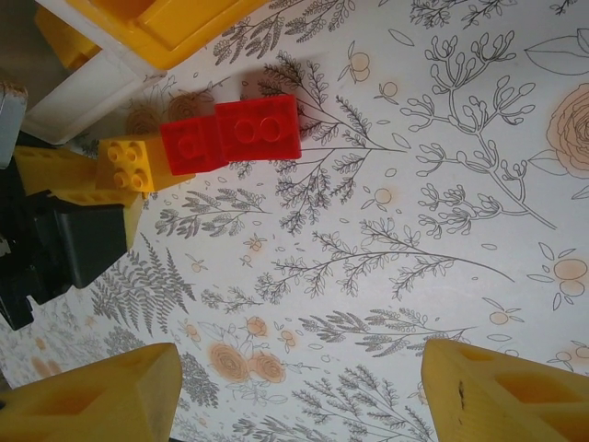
Operator: Quick check: how far is the red lego at (259, 129) from the orange-yellow brick at (133, 165)?
Robot: 3.3 inches
Operator: Quick check: width of the red lego at (259, 129)?
Robot: 1.2 inches
